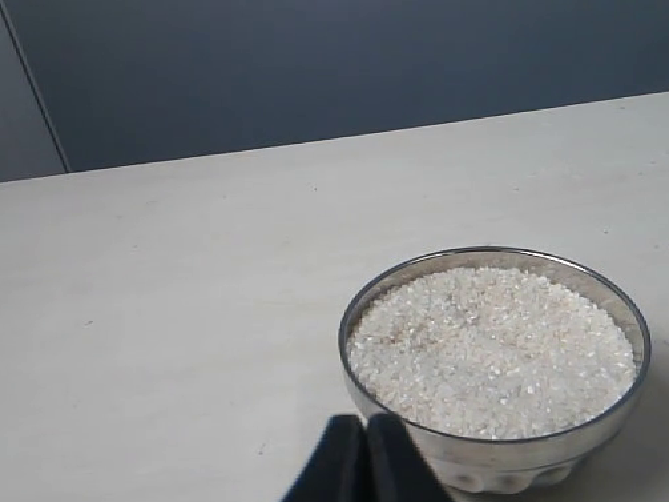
Input: What's the left-right and up-down distance between where the gripper is pointing and the silver bowl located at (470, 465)? A rough figure will do. Answer in a sentence.
Output: In the wrist camera view, aligning the jaws with the silver bowl takes a move of 4 centimetres right and 8 centimetres down.
Input: In the approach direction, what's the distance between the fingertips and the silver bowl? A rough figure will do. Answer in a sentence.
Output: Along where the gripper points, the separation between its tips and the silver bowl is 12 centimetres.
